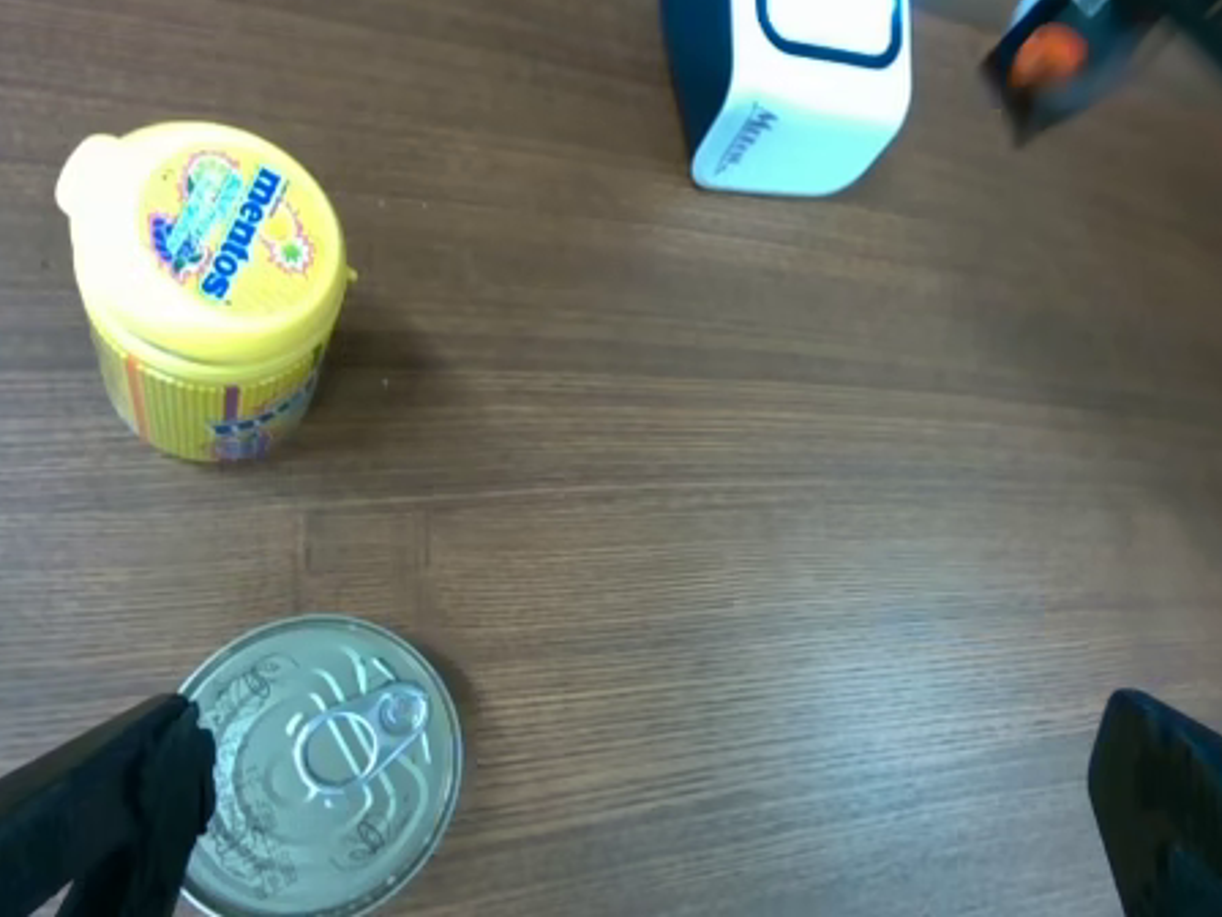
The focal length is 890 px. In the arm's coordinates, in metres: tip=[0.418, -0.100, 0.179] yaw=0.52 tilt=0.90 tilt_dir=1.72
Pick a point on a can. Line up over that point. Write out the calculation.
Can: at (315, 770)
Going straight down, the gripper lands at: (393, 749)
Gap right in the image ≈ -0.019 m
Gap up in the image ≈ -0.005 m
Image right, in the arm's axes = (cos(yaw), sin(yaw)) = (cos(0.52), sin(0.52)) = (0.868, 0.497)
Image up, in the arm's axes = (-sin(yaw), cos(yaw)) = (-0.497, 0.868)
Move = gap right · image right + gap up · image up = -0.019 · (0.868, 0.497) + (-0.005) · (-0.497, 0.868) = (-0.014, -0.014) m
New position = tip + move = (0.418, -0.100) + (-0.014, -0.014) = (0.404, -0.114) m
Length of the move = √((-0.014)² + (-0.014)²) = 0.01980 m
Lined up before the move (within 0.02 m)? 0.01980 < 0.02, so yes
